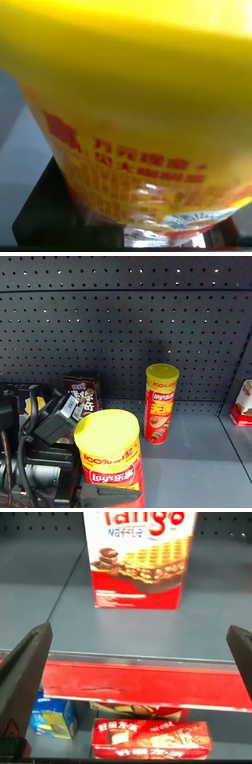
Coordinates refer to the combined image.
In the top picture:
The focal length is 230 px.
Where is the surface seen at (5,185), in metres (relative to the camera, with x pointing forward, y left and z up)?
(0.230, 0.124, -0.061)

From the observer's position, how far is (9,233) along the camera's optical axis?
201 mm

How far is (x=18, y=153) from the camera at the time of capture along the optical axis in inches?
10.06

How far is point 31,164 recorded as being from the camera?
9.88 inches

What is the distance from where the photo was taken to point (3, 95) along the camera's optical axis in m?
0.305

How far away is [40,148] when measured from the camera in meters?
0.266

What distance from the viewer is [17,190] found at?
0.751ft

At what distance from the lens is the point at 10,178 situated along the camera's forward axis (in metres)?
0.236

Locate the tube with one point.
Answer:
(161, 140)

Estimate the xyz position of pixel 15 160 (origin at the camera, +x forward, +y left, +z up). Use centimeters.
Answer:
(24.9, 12.3, -3.9)

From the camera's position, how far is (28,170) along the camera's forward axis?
0.245 m
